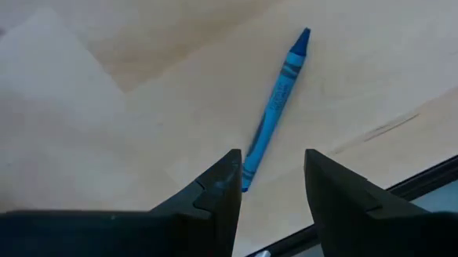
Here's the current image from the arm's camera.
Straight-line distance, gripper fingertips to the blue crayon at 276,104? A rough figure will do. Answer: Estimated at 3 centimeters.
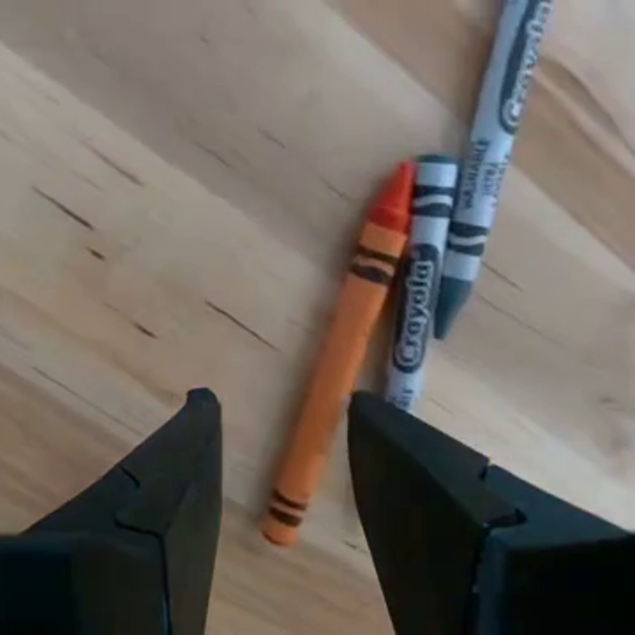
Straight-line distance, gripper fingertips to the grey crayon at 420,304? A rough figure will do. Answer: Estimated at 4 centimeters.
